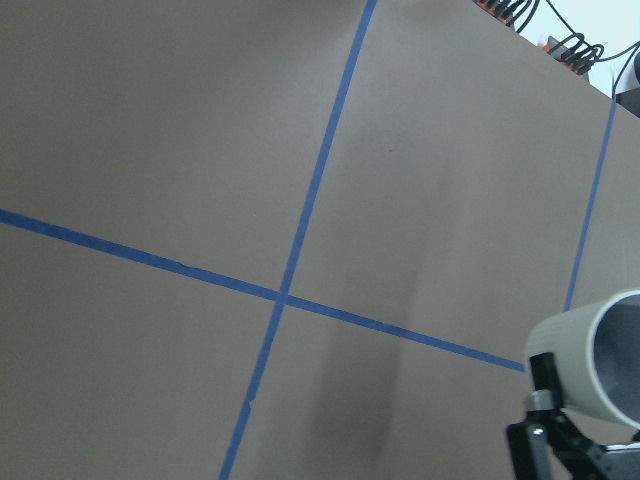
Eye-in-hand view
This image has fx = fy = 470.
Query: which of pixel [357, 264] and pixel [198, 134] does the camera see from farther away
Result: pixel [357, 264]
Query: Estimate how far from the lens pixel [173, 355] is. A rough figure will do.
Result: 41 centimetres
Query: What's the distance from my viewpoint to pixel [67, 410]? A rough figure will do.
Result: 37 centimetres
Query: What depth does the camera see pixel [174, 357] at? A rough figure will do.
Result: 41 centimetres
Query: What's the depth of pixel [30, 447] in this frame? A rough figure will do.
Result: 36 centimetres
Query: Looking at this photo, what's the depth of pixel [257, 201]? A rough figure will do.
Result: 44 centimetres
